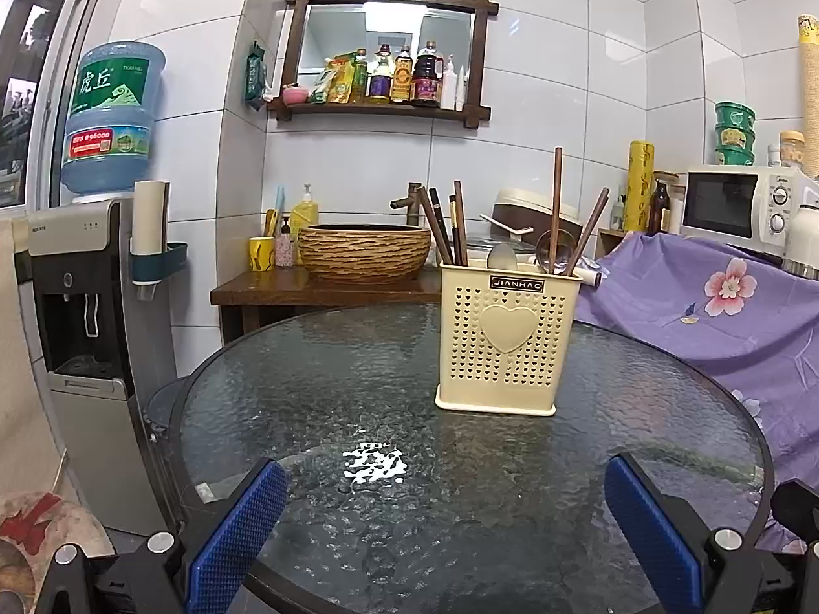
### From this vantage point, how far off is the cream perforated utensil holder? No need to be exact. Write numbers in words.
Forty centimetres

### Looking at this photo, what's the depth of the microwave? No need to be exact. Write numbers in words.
Eighty-three centimetres

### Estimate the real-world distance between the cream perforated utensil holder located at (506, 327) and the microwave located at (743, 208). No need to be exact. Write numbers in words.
Ninety-six centimetres

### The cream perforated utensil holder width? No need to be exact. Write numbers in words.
Thirteen centimetres

